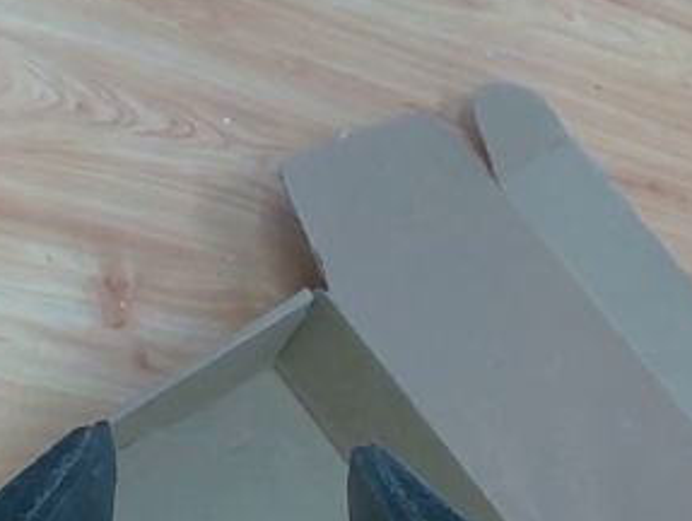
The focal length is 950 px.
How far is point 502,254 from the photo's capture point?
1.610ft

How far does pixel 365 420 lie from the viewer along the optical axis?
0.405 m

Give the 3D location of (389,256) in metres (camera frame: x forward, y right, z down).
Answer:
(0.423, 0.018, -0.001)

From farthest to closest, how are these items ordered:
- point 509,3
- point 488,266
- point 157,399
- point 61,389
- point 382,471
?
point 509,3, point 488,266, point 61,389, point 157,399, point 382,471

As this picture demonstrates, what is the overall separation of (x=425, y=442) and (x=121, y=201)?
176 mm

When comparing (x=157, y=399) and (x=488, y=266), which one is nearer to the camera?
(x=157, y=399)

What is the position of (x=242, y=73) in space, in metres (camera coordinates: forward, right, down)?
(0.496, -0.055, -0.096)

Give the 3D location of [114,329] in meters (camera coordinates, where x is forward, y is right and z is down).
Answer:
(0.403, -0.101, 0.030)

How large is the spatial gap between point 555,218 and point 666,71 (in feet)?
0.546

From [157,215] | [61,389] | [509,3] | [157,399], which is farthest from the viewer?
[509,3]

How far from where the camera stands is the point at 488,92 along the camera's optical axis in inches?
21.11

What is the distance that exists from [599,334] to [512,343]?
0.077 meters

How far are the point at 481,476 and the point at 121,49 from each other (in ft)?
0.883

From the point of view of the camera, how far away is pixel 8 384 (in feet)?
1.220

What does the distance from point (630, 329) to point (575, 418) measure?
0.306ft

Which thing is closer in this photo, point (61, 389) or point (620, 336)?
point (61, 389)

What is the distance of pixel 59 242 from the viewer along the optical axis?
0.410 meters

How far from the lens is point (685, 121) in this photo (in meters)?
0.628

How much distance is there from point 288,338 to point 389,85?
0.626ft

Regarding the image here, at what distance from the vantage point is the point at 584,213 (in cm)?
55.4

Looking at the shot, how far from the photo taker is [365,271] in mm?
407

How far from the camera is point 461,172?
503 millimetres

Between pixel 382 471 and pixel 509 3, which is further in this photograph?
pixel 509 3
